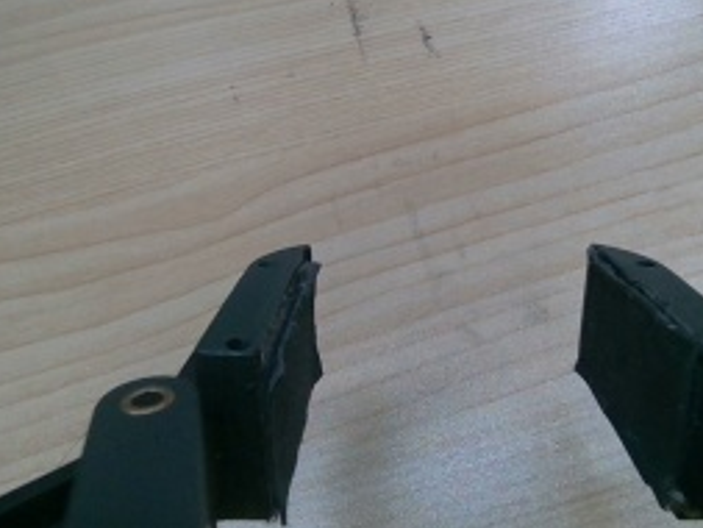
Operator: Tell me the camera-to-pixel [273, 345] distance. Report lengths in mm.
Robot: Approx. 78 millimetres.
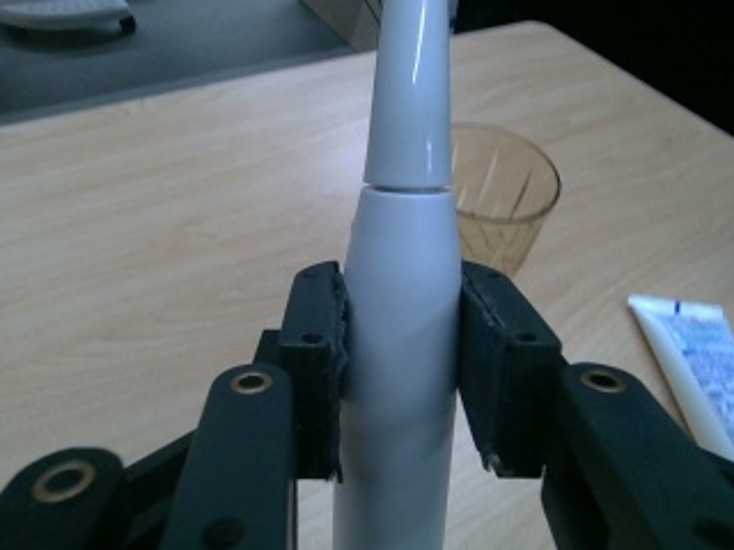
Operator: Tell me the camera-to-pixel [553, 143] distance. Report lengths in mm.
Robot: Approx. 449 millimetres.
